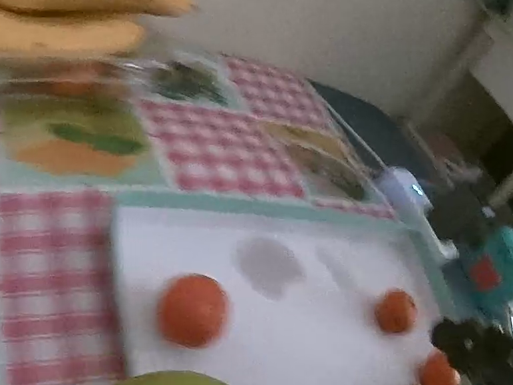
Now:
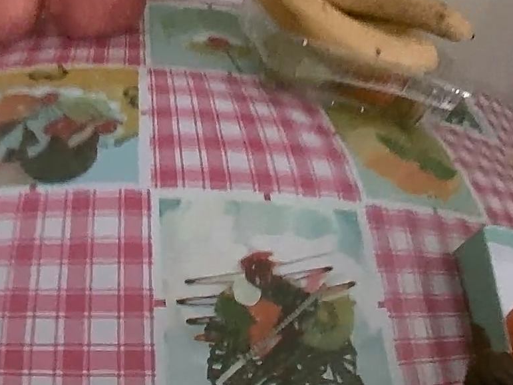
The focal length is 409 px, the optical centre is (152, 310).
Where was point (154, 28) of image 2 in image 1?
out of view
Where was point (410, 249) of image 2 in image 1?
[43, 229]
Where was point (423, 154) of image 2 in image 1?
[103, 134]
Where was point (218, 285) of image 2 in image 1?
out of view
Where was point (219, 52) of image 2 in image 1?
out of view
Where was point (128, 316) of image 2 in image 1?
out of view
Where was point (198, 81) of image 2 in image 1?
out of view
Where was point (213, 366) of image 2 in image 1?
out of view
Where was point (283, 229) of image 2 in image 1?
out of view
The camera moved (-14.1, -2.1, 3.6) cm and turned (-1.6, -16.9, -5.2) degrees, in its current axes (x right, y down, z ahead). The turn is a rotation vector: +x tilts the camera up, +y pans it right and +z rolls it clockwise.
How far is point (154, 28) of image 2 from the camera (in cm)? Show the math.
Same point in image 1: out of view, so can't triangulate
Depth by eye ≈ 28.3 cm
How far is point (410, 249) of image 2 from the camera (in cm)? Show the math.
Same point in image 1: (43, 229)
Lens distortion: too large to triangulate
Depth by eye ≈ 20.4 cm
